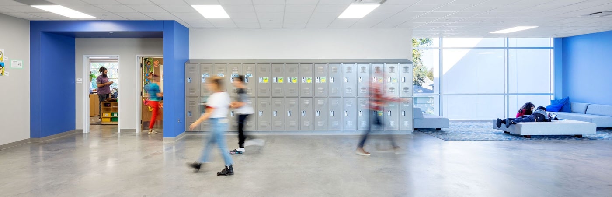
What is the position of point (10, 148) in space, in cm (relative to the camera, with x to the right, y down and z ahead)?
(-554, 93, 578)

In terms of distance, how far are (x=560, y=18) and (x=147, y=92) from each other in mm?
9703

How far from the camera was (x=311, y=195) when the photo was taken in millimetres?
3211

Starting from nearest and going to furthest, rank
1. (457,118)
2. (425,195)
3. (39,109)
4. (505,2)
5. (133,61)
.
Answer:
(425,195) < (505,2) < (39,109) < (133,61) < (457,118)

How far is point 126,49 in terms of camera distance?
771cm

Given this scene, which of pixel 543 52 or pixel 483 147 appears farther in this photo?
pixel 543 52

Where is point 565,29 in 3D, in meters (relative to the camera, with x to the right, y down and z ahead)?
(6.96, -1.83, 8.26)

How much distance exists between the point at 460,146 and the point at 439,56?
5.15 m

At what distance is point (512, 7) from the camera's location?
561 cm

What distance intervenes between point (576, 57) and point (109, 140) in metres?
13.0

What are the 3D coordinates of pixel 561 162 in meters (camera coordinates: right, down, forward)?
(3.82, 0.95, 4.62)

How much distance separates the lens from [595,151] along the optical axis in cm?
539

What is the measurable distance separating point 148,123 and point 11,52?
3.11 m

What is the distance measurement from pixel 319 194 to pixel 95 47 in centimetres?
733

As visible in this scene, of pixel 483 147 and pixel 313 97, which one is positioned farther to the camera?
pixel 313 97

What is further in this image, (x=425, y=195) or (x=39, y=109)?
(x=39, y=109)

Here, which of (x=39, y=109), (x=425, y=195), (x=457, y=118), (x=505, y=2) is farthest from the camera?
(x=457, y=118)

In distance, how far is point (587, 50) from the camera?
9.15m

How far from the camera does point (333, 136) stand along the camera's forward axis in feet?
23.5

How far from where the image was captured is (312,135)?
732 centimetres

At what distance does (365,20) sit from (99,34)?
5890mm

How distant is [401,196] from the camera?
317 centimetres

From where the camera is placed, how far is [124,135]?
7.21 m
